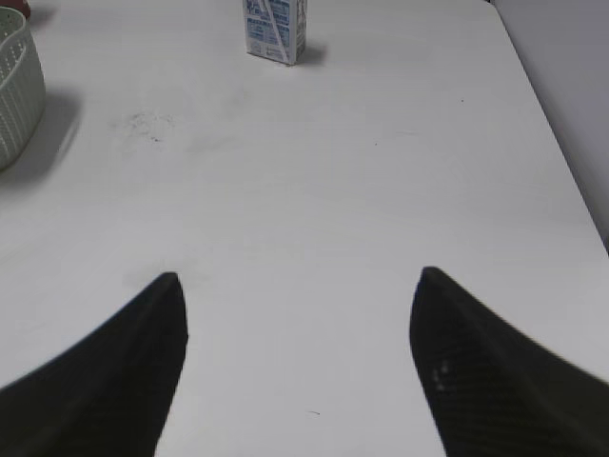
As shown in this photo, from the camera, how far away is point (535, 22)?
0.558 meters

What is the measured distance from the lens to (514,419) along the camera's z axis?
0.070 meters

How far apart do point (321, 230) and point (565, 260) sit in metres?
0.197

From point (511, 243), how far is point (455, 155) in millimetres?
106

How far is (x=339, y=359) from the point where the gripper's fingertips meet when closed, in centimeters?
21.0

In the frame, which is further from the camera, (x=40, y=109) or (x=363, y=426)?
(x=40, y=109)

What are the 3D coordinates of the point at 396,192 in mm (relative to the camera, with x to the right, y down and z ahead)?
(81, -17, 420)

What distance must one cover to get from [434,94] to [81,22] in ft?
1.420

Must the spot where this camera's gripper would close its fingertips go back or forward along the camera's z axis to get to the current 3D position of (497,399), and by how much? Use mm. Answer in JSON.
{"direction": "back", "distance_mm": 45}

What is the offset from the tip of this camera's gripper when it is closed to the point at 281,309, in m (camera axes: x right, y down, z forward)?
(-0.017, 0.046, 0.216)

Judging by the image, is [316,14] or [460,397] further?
[316,14]

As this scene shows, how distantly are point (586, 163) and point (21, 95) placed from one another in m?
0.538

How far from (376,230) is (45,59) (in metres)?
0.421

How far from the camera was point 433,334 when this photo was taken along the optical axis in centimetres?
10.5

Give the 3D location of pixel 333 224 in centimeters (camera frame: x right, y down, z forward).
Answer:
(2.3, 1.1, 39.3)

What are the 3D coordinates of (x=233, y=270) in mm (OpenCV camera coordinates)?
(-56, 46, 358)

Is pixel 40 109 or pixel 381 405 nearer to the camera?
pixel 381 405

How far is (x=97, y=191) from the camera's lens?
0.401m

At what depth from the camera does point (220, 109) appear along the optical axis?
0.483m

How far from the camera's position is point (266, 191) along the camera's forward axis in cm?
41.2

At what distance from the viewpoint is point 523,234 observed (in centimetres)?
39.3

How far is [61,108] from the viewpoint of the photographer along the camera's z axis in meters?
0.483

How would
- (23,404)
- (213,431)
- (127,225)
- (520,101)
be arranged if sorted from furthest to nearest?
1. (520,101)
2. (127,225)
3. (213,431)
4. (23,404)

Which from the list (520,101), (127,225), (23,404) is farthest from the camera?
(520,101)

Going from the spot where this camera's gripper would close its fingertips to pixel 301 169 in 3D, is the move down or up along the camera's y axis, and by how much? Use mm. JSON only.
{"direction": "up", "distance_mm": 64}

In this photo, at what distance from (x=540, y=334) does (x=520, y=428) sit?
1.010 feet

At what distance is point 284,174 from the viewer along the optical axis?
0.428 m
